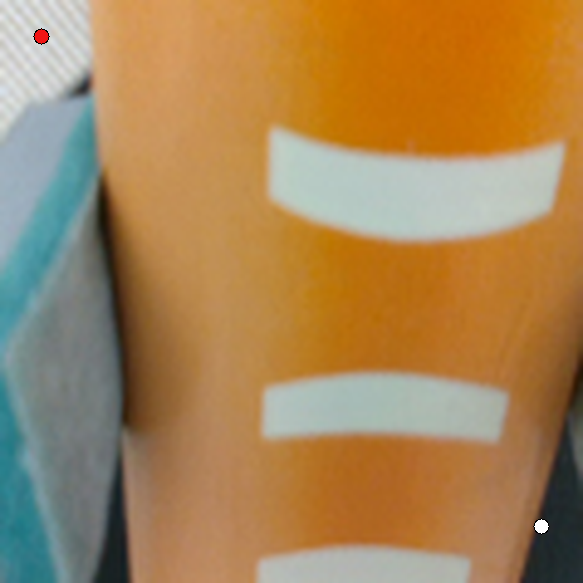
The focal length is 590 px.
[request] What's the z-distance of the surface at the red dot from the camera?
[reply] 131mm.
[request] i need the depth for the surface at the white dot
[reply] 165mm.
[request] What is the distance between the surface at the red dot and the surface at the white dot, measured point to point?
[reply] 156mm.
